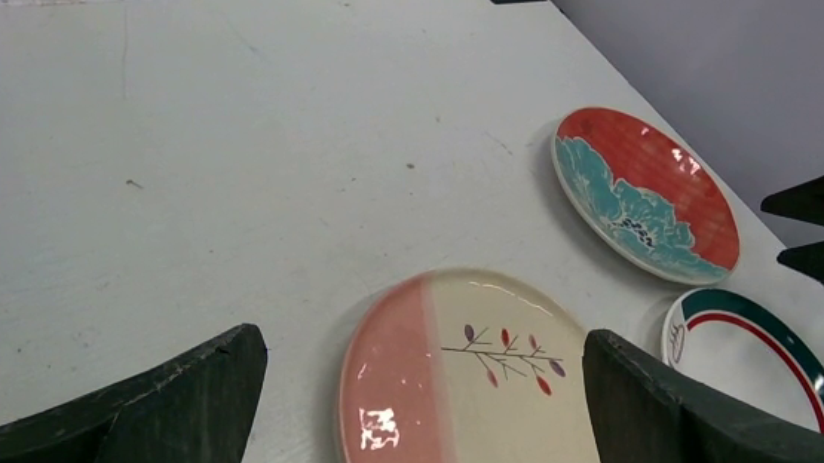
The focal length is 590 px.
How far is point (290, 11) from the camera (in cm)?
52.7
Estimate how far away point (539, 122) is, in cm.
59.3
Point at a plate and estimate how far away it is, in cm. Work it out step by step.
Pixel: (633, 181)
Edges: (558, 128), (734, 265)
Apparent span = sqrt((734 - 558)^2 + (265 - 128)^2) = 223 px
True span: about 21.2 cm
Depth = focal length * true span / apparent span = 590 * 21.2 / 223 = 56.1 cm
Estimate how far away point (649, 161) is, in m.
0.611
